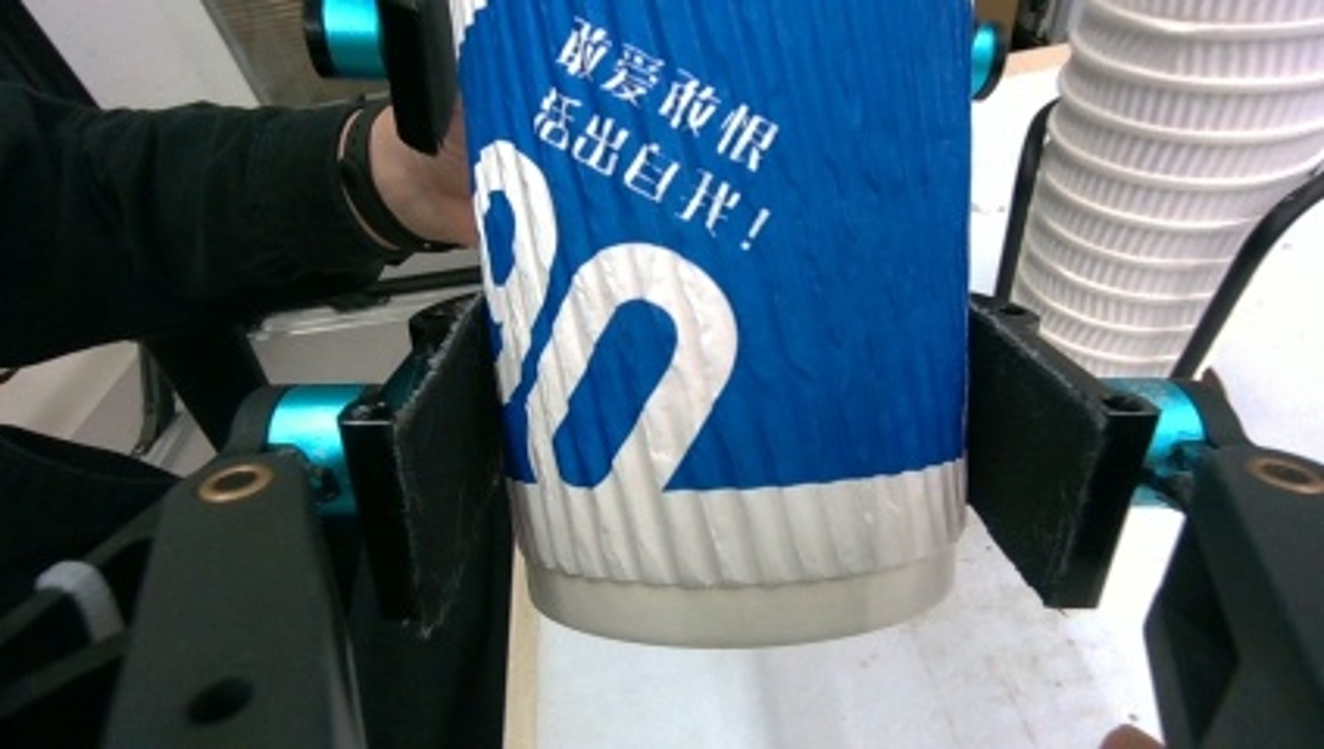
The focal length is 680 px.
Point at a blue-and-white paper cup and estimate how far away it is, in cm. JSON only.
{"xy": [719, 145], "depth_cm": 7.2}
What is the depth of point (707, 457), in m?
0.079
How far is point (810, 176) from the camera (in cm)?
7.3
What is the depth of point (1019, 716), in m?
0.222
